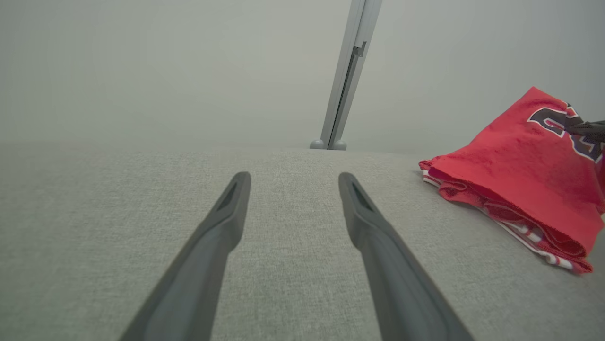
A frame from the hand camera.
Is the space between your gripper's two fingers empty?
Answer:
Yes, nothing is held between the fingers.
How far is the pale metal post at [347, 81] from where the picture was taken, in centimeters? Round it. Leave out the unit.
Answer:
58
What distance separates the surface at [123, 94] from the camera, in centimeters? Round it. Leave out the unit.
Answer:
50
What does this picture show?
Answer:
It shows your two open gripper fingers over a grey textured surface, with a folded red fabric item off to the right.
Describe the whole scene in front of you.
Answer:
Your two grey gripper fingers reach in from the bottom over a plain, grey textured surface. On the right is a folded red piece of fabric with white and black markings and white stripes along its edge, and something dark is touching it at the edge of the view. A pale metal post stands at the back against a plain light background.
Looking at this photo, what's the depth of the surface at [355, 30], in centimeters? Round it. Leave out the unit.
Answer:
51
